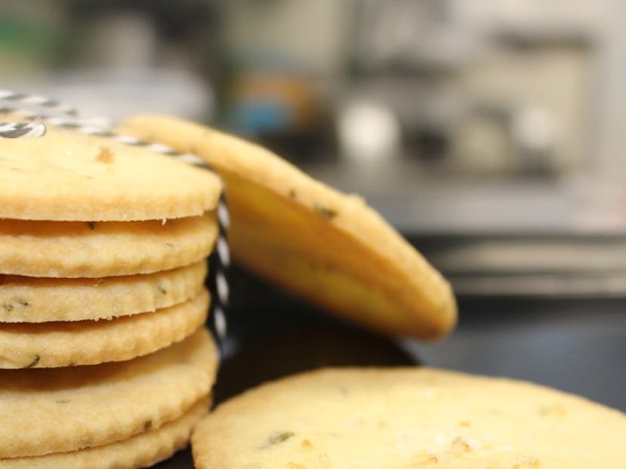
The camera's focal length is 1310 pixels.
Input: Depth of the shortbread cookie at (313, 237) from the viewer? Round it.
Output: Approx. 0.20 m
